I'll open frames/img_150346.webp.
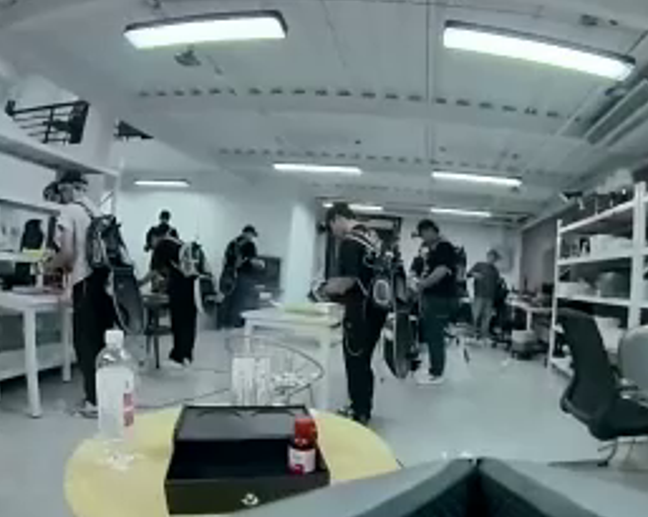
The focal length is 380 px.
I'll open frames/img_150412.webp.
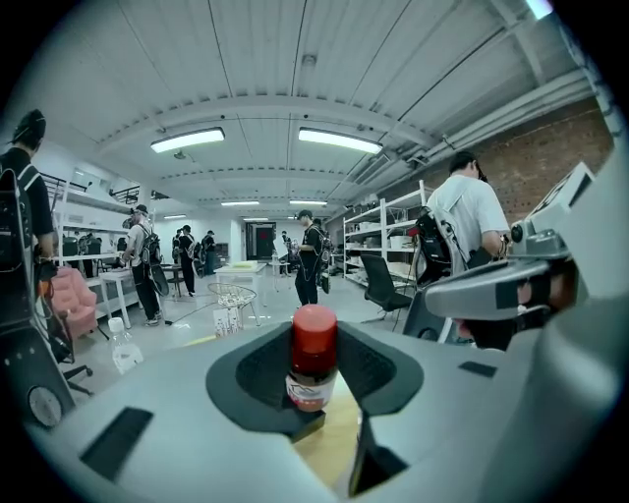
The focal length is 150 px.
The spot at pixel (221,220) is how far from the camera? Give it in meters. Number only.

4.38

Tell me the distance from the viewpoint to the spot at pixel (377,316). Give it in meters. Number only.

2.10

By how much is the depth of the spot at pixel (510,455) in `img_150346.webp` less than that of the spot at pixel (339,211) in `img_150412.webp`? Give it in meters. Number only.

2.84

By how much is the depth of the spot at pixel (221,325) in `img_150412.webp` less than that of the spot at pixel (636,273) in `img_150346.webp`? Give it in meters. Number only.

1.83

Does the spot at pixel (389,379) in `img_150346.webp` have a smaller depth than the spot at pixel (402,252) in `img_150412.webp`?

No.

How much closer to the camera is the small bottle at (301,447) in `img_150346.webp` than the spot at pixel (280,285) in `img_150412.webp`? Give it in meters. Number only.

3.42

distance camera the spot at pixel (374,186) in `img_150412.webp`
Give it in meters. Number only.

3.65

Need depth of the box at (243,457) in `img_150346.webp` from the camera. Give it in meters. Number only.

0.65

